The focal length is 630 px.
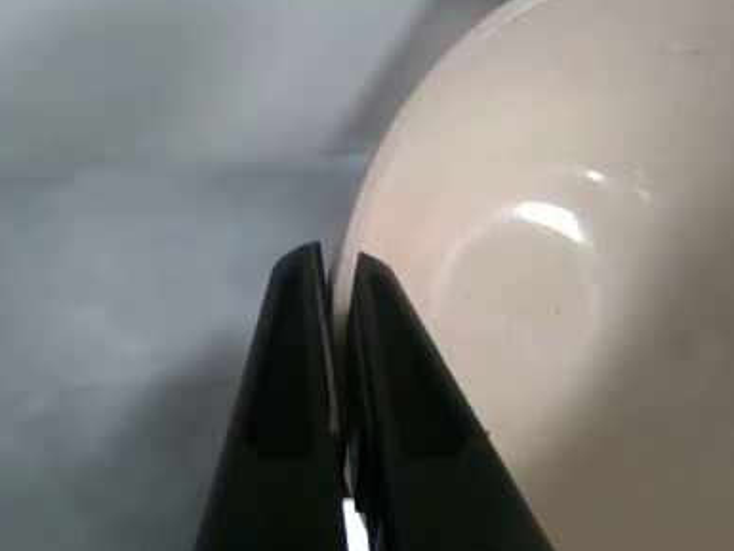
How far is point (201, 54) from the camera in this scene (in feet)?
1.26

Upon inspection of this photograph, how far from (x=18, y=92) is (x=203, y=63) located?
13.0cm

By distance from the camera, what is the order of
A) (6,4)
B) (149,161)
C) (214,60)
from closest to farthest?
1. (6,4)
2. (214,60)
3. (149,161)

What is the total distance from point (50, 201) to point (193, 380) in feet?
0.83

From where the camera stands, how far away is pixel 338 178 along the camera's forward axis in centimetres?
74.7

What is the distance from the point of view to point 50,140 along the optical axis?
0.49 metres

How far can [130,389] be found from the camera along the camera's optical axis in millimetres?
658

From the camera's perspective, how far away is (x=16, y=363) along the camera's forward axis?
2.046 feet

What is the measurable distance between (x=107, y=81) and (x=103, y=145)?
139mm

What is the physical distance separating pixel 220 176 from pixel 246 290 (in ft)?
0.44

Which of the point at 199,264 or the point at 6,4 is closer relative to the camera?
the point at 6,4

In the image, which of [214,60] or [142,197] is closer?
[214,60]

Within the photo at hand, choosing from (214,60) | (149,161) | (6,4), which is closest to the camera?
(6,4)

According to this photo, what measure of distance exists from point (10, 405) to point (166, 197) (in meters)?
0.28

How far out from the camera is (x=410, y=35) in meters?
0.40

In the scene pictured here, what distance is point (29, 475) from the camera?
2.039ft

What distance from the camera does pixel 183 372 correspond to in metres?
0.68

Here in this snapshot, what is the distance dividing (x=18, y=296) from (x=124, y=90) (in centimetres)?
33.0

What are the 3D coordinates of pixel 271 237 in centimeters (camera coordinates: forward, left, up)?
(71.6, 11.2, 4.4)

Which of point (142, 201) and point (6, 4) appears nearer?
point (6, 4)

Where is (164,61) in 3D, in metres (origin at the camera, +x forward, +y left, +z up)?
(0.389, 0.130, 0.137)

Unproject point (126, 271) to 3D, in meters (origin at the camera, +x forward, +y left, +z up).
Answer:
(0.664, 0.268, 0.005)

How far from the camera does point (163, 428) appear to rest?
666 mm
